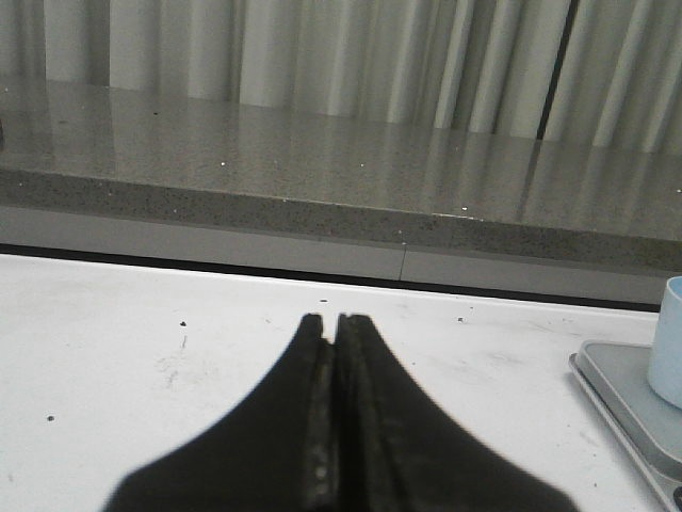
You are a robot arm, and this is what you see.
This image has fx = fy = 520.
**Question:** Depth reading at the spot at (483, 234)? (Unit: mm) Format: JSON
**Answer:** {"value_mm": 584}

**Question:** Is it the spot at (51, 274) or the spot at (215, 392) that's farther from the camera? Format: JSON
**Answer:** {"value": "spot at (51, 274)"}

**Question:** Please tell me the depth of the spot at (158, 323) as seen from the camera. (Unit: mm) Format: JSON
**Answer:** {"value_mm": 481}

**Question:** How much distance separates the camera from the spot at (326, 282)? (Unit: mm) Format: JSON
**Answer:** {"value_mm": 616}

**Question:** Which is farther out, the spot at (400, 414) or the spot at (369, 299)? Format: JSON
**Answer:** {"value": "spot at (369, 299)"}

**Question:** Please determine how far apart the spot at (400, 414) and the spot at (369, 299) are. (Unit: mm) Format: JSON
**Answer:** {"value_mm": 501}

